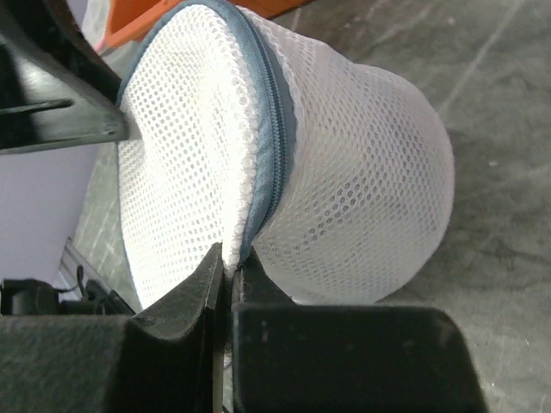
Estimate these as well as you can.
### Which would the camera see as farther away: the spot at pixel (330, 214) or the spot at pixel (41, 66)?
spot at pixel (41, 66)

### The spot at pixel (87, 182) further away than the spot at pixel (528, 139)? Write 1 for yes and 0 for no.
1

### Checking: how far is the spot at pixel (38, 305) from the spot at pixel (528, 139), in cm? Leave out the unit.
53.1

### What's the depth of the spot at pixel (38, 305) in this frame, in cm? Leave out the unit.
45.6

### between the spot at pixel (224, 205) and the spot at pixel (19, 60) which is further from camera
spot at pixel (19, 60)

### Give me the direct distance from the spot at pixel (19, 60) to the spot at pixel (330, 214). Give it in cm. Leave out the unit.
18.7

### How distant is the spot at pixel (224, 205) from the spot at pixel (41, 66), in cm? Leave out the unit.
14.8

